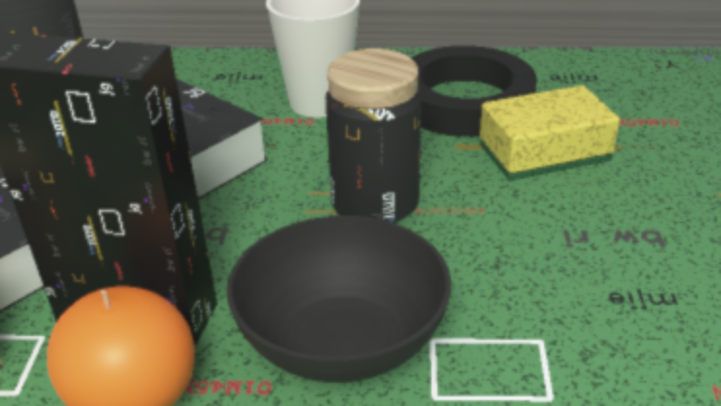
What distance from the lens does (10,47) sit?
0.428 meters

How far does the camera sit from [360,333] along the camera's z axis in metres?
0.493

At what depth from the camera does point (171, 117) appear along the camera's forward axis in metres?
0.435

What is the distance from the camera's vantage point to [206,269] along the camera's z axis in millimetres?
499

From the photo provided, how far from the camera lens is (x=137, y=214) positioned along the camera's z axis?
1.462 ft

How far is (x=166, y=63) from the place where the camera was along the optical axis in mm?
424

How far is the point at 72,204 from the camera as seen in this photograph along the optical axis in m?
0.451

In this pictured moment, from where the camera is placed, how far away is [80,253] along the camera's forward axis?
0.471 metres

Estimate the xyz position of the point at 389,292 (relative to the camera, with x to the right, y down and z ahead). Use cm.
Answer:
(1.8, 5.4, 51.2)

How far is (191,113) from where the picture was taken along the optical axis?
0.645 metres
